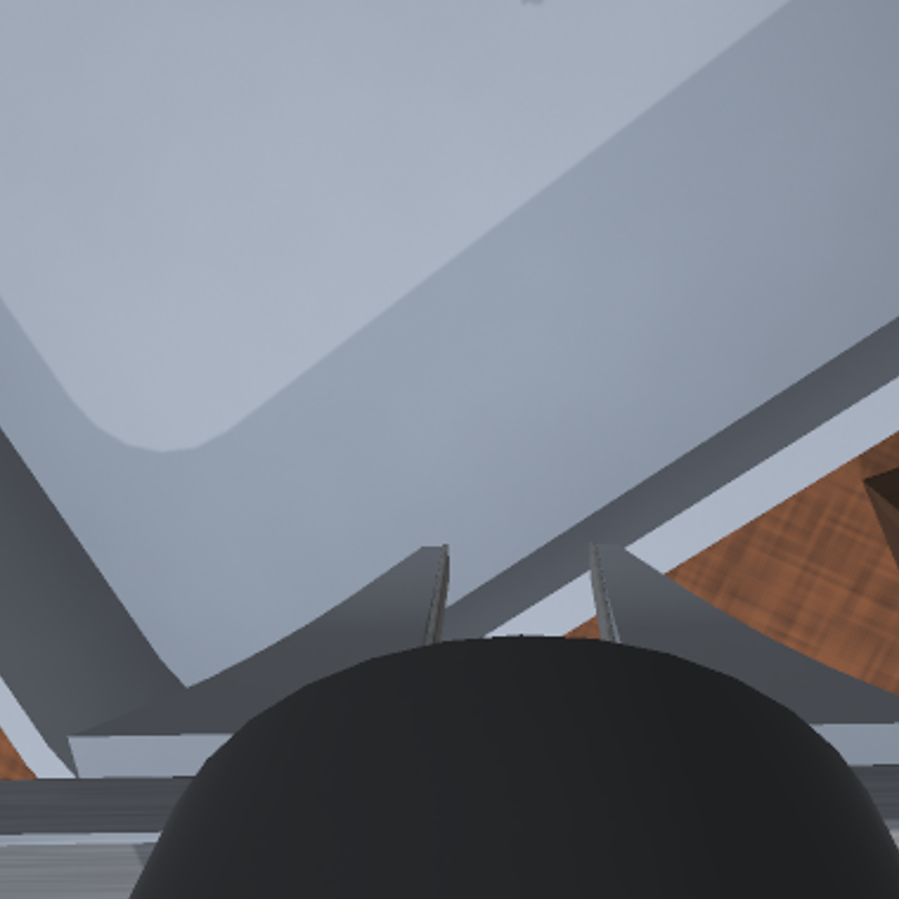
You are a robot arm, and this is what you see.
1. Distance and direction, both horizontal and vertical, from the gripper's aim to the tray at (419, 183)? Answer in inches. Digits only. Use signs: + is left and up.
[0.9, 2.0]
2. Q: fingertip offset to the point at (81, 10) in gripper frame? Answer in inches. Digits only. Count left and up and forward as positive.
[4.1, 3.5, 3.7]
3. From the tips of the fingers, how far forward along the approach axis is the tray? Answer in inches. Digits only.
2.8
